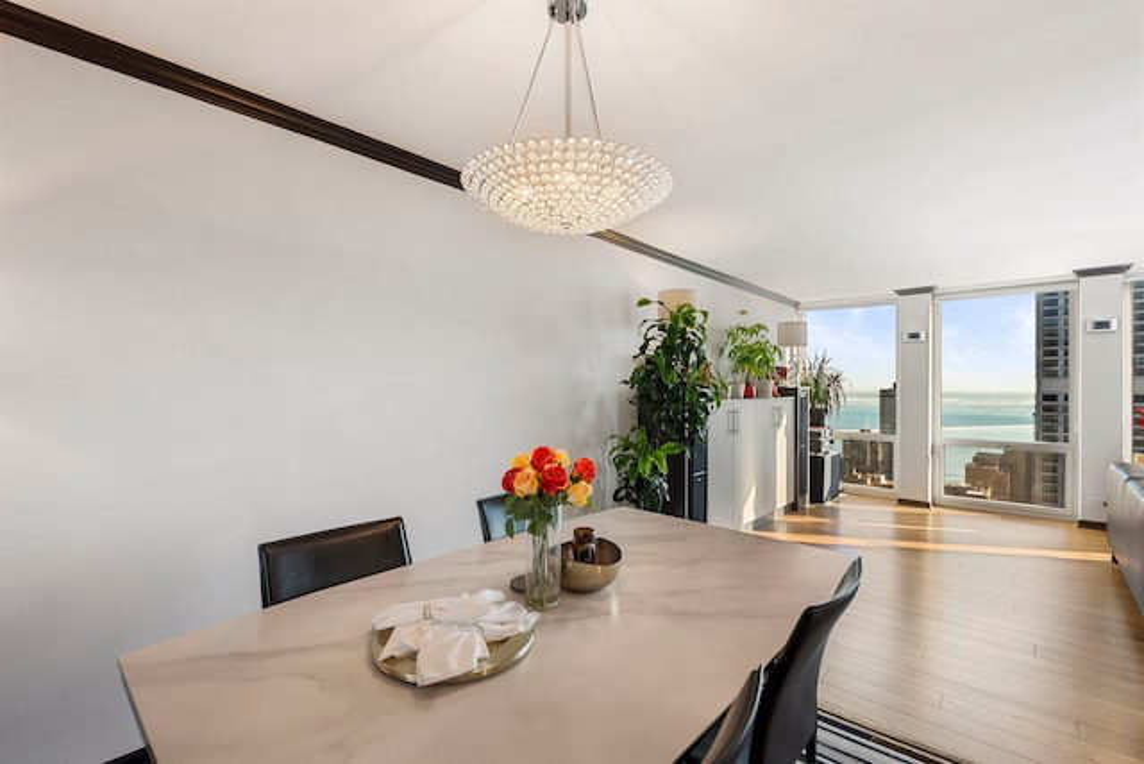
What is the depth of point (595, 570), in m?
1.476
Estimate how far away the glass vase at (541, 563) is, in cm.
139.1
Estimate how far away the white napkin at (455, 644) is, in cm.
118.4
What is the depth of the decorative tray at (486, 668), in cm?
109.7
